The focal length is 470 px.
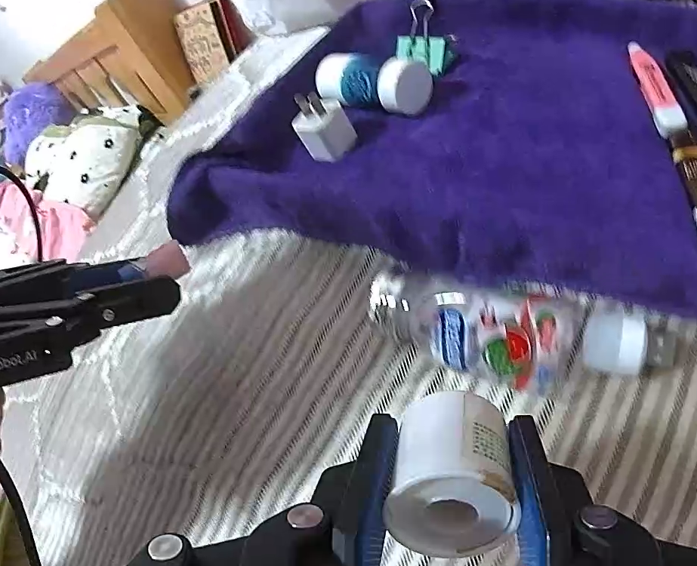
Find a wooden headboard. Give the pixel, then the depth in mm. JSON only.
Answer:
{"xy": [118, 47], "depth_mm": 814}

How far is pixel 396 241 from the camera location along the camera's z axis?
21.2 centimetres

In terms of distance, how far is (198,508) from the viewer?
204 millimetres

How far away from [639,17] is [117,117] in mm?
1305

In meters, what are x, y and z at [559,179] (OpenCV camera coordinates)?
(0.101, -0.052, 0.206)

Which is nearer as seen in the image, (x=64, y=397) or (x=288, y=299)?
(x=288, y=299)

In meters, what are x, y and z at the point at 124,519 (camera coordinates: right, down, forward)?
(-0.138, 0.130, 0.223)

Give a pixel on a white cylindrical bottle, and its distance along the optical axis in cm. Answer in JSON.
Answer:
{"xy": [454, 478], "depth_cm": 8.2}

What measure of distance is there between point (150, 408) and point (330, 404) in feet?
0.409

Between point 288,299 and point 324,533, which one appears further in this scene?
point 288,299

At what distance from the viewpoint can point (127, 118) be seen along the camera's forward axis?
1128mm

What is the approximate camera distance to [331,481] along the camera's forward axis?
8.8cm

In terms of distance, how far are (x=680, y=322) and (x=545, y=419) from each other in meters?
0.068

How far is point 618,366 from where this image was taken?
14.1cm

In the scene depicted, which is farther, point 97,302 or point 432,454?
point 97,302

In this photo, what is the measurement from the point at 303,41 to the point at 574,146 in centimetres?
33.2

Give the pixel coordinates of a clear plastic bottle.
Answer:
(481,334)

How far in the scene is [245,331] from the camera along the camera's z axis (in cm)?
25.0

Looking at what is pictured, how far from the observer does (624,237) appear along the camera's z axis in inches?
5.58

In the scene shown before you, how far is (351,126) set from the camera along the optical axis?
284 millimetres

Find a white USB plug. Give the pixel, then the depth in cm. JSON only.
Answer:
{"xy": [624, 342], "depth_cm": 13.8}
